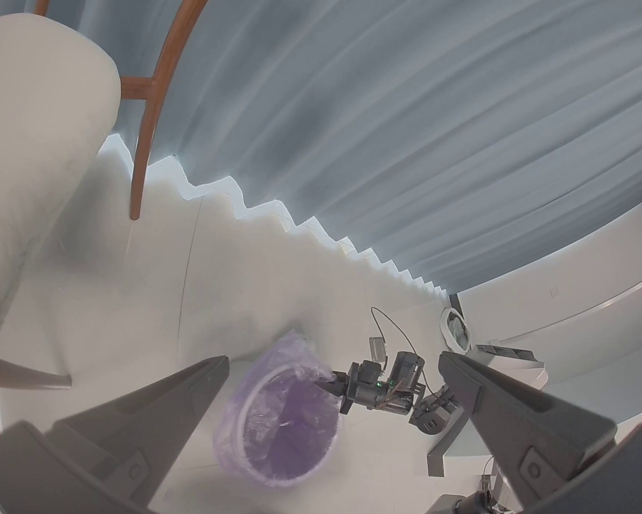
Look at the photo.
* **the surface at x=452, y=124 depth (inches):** 19.3
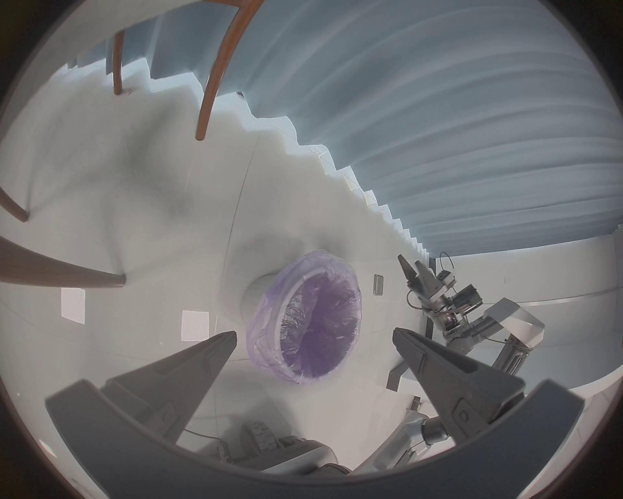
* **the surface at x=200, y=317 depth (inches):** 13.9
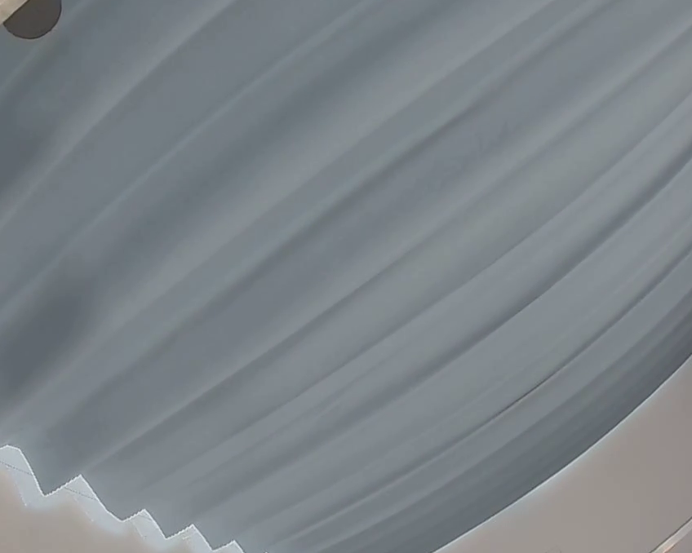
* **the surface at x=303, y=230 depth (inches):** 27.3
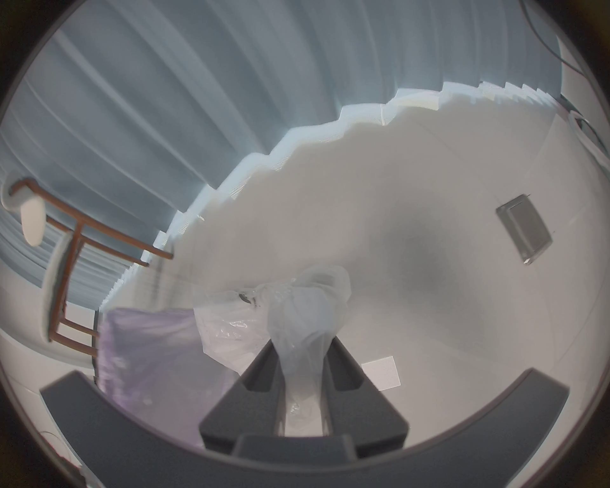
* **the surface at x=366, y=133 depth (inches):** 15.1
